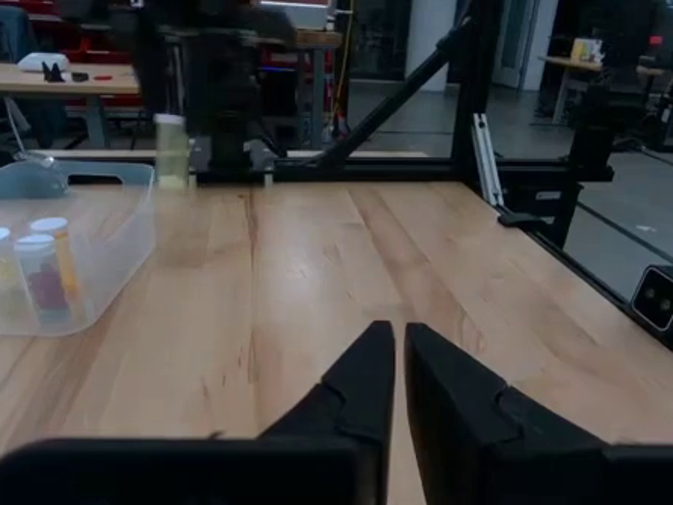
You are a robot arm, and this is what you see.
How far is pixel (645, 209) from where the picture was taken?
2.89 metres
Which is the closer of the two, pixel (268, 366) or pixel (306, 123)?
pixel (268, 366)
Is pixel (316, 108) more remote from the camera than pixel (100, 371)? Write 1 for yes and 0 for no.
1
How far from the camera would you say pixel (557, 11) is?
4.61 metres
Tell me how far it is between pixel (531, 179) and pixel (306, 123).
2.40 metres
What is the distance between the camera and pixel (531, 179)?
0.77 metres
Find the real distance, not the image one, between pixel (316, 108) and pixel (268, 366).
2.76 metres
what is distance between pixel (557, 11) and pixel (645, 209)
2.68 metres
